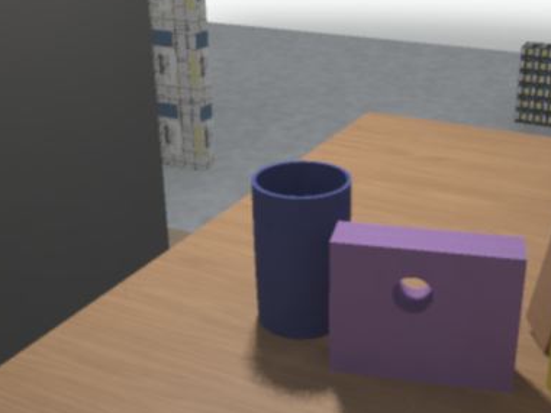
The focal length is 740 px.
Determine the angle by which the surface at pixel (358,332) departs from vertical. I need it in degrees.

around 0°

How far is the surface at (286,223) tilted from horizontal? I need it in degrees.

around 90°

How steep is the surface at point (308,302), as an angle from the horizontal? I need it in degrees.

around 89°

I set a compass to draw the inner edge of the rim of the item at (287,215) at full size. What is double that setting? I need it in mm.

around 52 mm

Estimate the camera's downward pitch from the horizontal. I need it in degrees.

around 24°

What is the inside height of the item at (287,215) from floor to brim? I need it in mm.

around 87 mm

